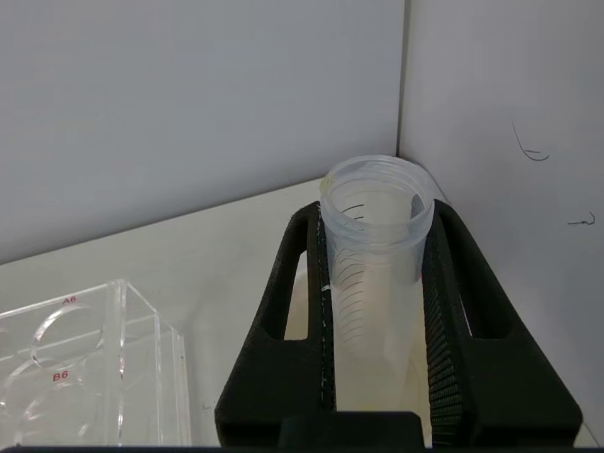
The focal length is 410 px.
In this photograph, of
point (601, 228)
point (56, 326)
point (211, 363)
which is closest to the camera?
point (601, 228)

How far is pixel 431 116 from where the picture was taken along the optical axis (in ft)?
0.897

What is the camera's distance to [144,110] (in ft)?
0.864

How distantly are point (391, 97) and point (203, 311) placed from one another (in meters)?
0.200

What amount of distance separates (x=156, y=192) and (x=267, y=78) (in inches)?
4.70

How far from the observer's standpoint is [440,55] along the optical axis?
237mm

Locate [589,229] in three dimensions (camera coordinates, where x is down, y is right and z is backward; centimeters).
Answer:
(0.1, 11.7, -15.5)

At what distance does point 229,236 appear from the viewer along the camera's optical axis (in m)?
0.302

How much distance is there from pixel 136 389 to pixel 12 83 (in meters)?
0.179

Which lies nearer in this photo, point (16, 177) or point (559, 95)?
point (559, 95)

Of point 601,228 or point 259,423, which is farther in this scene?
point 601,228

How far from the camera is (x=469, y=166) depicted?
241mm

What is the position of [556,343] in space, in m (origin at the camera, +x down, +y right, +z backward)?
(0.062, 0.134, -0.202)

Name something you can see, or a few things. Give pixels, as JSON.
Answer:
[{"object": "empty clear test tube", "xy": [374, 251]}]

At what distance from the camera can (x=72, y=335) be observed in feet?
0.624

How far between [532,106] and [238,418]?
171 mm

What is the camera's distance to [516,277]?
22.2 cm

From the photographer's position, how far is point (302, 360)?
7.8 centimetres
